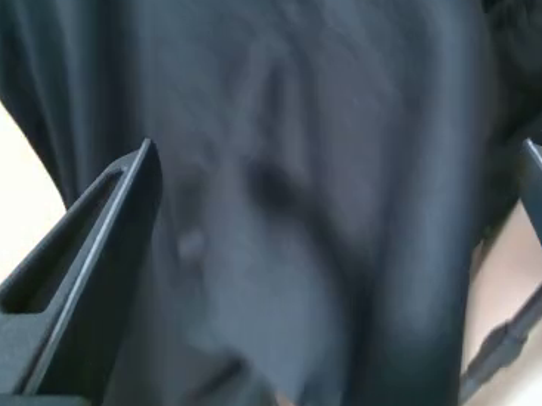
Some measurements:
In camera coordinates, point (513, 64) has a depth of 20.2 in.
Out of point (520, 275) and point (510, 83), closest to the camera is point (510, 83).
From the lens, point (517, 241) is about 28.1 in away.
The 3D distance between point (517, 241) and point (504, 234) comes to 0.9 in.
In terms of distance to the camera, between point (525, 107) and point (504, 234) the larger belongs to point (504, 234).
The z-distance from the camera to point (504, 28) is 19.3 in.
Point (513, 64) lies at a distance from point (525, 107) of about 2.6 in.
